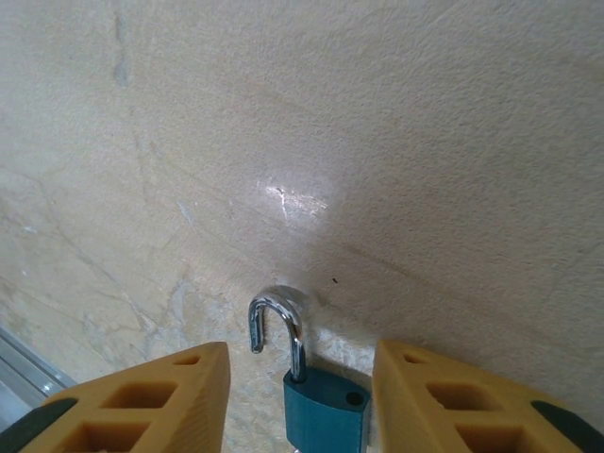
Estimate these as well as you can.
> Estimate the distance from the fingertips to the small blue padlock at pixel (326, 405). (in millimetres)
17 millimetres in a straight line.
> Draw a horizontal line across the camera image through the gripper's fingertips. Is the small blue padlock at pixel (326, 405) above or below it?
In the camera image, the small blue padlock at pixel (326, 405) is below the gripper's fingertips.
